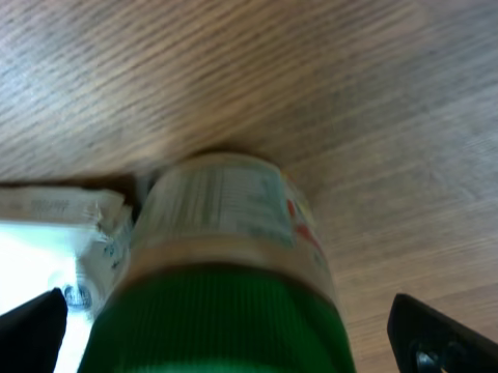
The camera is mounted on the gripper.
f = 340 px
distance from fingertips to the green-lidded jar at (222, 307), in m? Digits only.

0.032

